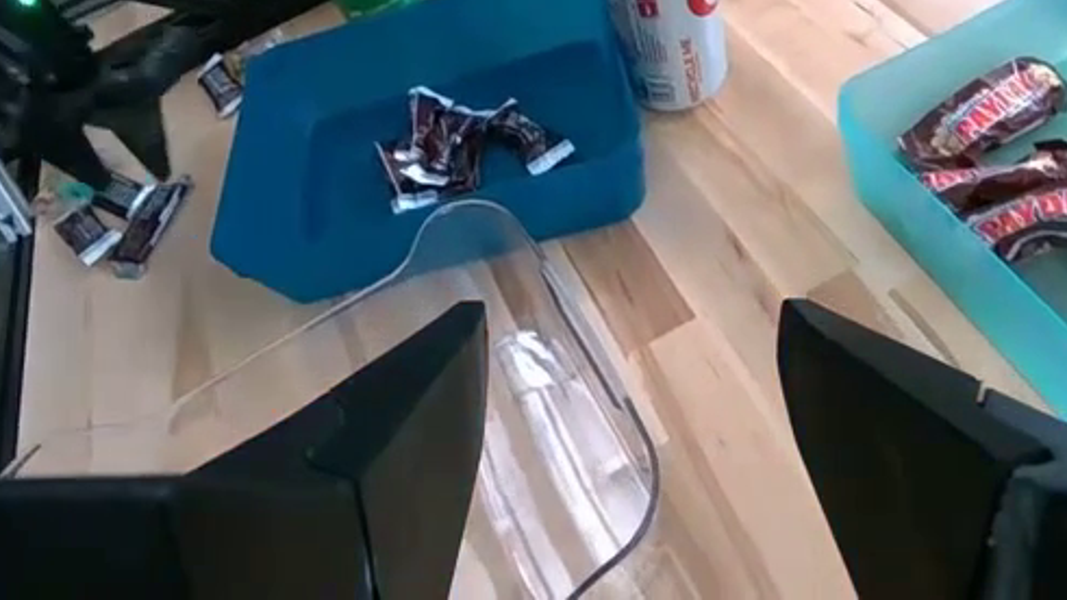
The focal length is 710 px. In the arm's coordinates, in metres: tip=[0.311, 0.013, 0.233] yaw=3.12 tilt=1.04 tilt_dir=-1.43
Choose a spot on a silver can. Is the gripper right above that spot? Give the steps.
Silver can: pixel (661, 1)
Going straight down, the gripper lands at: (764, 596)
Offset right in the image ≈ -0.005 m
Offset up in the image ≈ 0.271 m
Image right, in the arm's axes = (cos(yaw), sin(yaw)) = (cos(3.12), sin(3.12)) = (-1.000, 0.022)
Image up, in the arm's axes = (-sin(yaw), cos(yaw)) = (-0.022, -1.000)
Move = offset right × image right + offset up × image up = -0.005 × (-1.000, 0.022) + 0.271 × (-0.022, -1.000) = (-0.001, -0.271) m
Target = tip + move = (0.311, 0.013) + (-0.001, -0.271) = (0.310, -0.258) m
Distance to move = √((-0.001)² + (-0.271)²) = 0.271 m
Lined up (within 0.02 m)? 0.271 ≥ 0.02, so no
